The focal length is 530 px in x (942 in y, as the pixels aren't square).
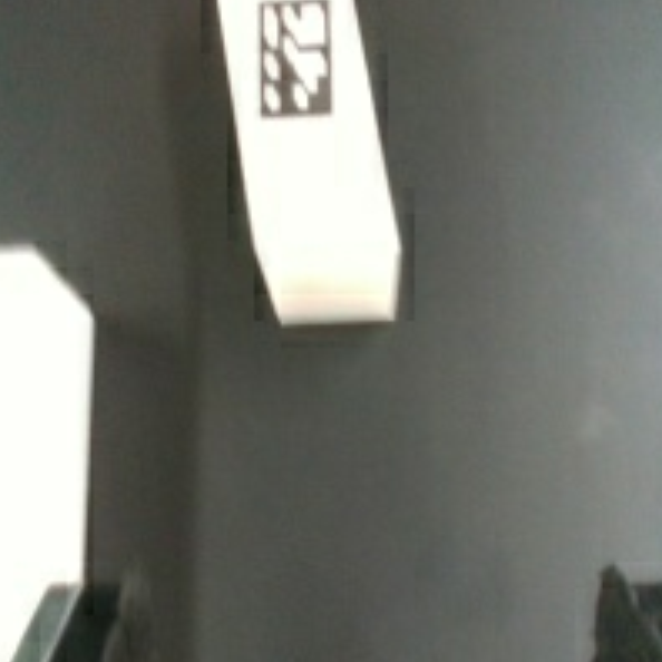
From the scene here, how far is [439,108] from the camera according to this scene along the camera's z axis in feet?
0.561

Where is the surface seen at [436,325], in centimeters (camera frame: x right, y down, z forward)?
(3.2, -0.1, 16.1)

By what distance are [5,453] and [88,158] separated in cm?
5.8

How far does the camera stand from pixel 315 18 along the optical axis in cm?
13.9

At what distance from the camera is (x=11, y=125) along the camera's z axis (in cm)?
17.9

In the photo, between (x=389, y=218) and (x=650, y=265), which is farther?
(x=650, y=265)

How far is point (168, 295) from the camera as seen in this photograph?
0.167 meters

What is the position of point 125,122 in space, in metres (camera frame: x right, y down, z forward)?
(-0.068, -0.039, 0.177)

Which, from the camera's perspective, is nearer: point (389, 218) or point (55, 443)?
point (389, 218)

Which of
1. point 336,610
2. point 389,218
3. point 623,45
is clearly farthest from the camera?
point 623,45

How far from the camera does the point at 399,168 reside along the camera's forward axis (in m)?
0.169

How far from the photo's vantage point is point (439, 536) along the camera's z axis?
152 millimetres

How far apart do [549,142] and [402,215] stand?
48mm

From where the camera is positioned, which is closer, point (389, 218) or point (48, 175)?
point (389, 218)

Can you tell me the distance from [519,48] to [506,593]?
3.83 inches

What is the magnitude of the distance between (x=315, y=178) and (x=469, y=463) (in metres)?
0.066

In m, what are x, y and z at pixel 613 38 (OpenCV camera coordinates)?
(0.092, -0.053, 0.171)

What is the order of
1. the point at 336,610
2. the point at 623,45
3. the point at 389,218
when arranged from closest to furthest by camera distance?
the point at 389,218 → the point at 336,610 → the point at 623,45

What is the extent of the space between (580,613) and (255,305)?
0.107 metres

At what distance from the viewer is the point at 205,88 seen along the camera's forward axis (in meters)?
0.177

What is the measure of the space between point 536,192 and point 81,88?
150mm

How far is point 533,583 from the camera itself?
14.8 centimetres

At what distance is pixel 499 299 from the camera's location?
0.161m
